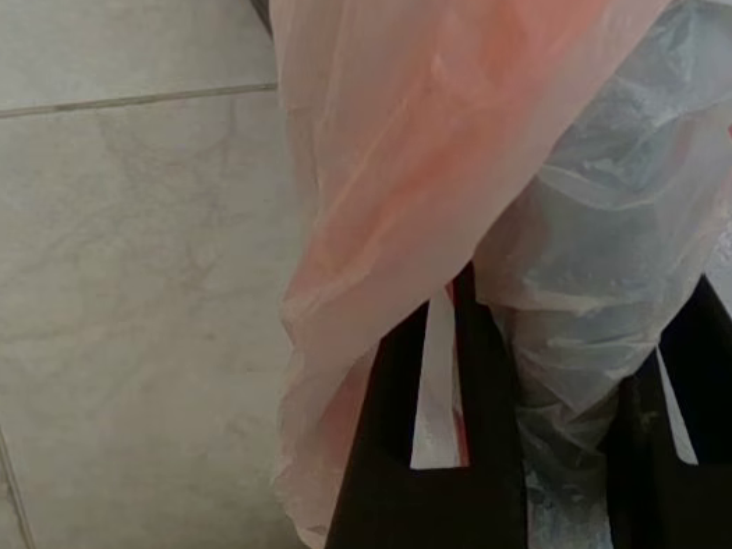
Give me the depth of point (53, 211). Roughly is fine. Use a full sentence.
Answer:
The camera's distance to point (53, 211) comes out to 15 inches.
Give me the depth of point (108, 329). Roughly is fine. Use a full sentence.
Answer:
The camera's distance to point (108, 329) comes out to 16 inches.
Give me the depth of point (243, 167). Roughly is fine. Use a full sentence.
Answer:
The camera's distance to point (243, 167) comes out to 16 inches.
Give me the depth of point (0, 184). Roughly is fine. Use a full sentence.
Answer:
The camera's distance to point (0, 184) comes out to 15 inches.
Give me the depth of point (96, 418). Roughly is fine. Use a full sentence.
Answer:
The camera's distance to point (96, 418) comes out to 17 inches.
